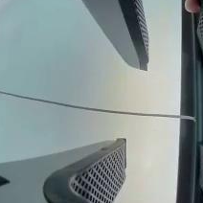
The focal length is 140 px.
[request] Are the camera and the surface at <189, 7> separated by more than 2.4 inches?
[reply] yes
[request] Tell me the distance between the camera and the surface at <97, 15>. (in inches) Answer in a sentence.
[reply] Measured from the camera, the surface at <97, 15> is 3.0 inches away.
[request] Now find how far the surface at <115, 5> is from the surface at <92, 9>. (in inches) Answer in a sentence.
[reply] The direct distance between the surface at <92, 9> and the surface at <115, 5> works out to 0.5 inches.
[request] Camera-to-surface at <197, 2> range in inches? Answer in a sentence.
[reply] The surface at <197, 2> appears at a camera distance of 3.1 inches.
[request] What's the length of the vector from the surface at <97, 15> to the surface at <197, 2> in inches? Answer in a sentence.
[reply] The distance separating the surface at <97, 15> and the surface at <197, 2> is roughly 3.2 inches.
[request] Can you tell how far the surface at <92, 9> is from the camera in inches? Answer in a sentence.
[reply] The distance from the camera to the surface at <92, 9> is 2.8 inches.
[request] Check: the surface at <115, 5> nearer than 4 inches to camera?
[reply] yes
